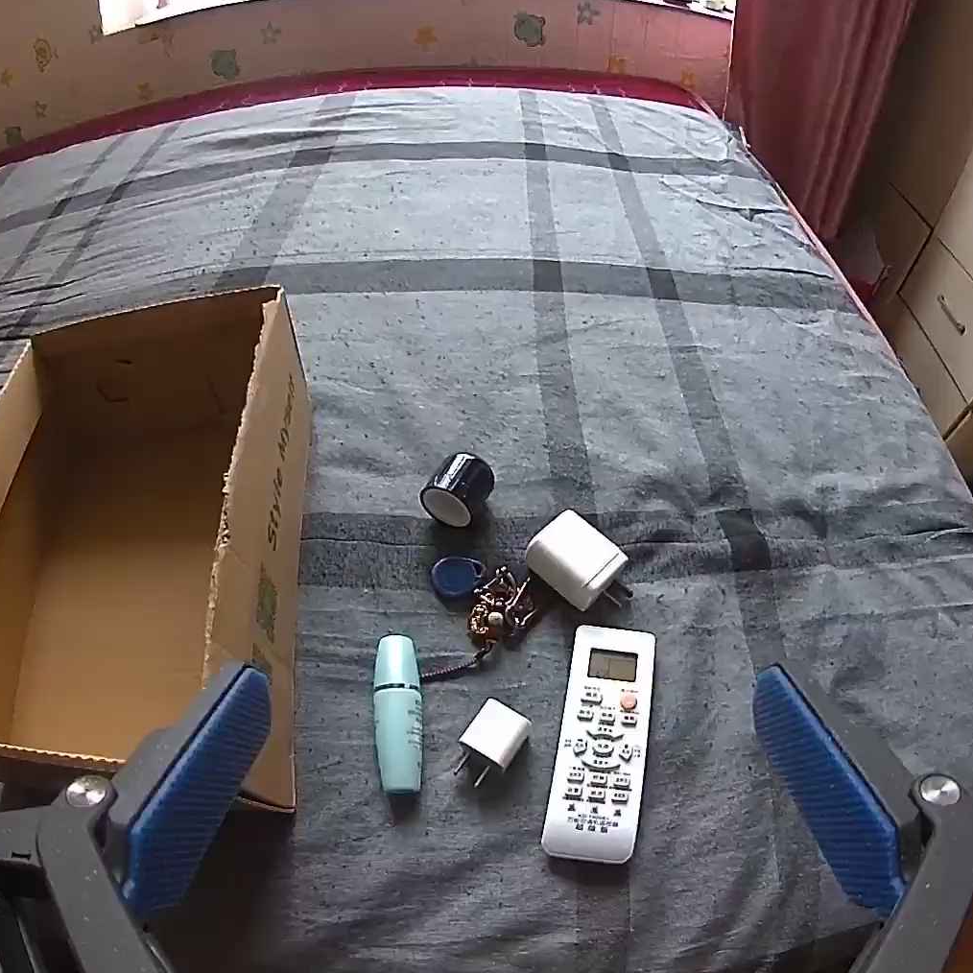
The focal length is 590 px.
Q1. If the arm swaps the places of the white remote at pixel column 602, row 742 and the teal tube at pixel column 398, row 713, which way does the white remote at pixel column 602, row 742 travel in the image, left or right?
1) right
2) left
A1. 2

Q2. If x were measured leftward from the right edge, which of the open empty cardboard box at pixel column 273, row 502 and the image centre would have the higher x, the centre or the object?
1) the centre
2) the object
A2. 2

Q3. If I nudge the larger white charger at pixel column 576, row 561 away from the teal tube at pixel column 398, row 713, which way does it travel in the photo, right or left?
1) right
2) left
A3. 1

